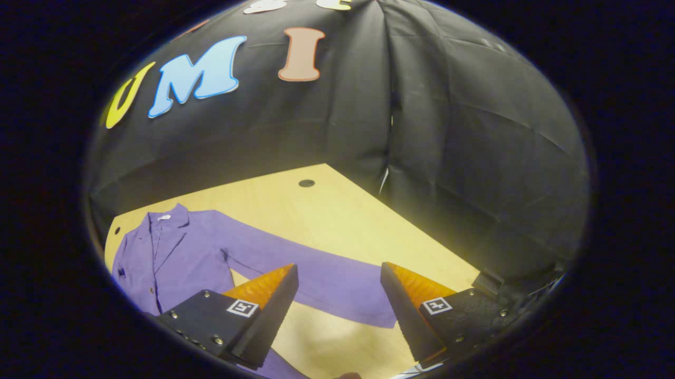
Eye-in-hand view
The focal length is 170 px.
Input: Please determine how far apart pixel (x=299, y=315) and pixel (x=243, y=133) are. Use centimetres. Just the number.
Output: 47.8
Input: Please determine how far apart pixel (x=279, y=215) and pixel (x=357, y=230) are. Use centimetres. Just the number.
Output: 19.6
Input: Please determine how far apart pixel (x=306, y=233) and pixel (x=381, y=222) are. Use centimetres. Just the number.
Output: 17.4
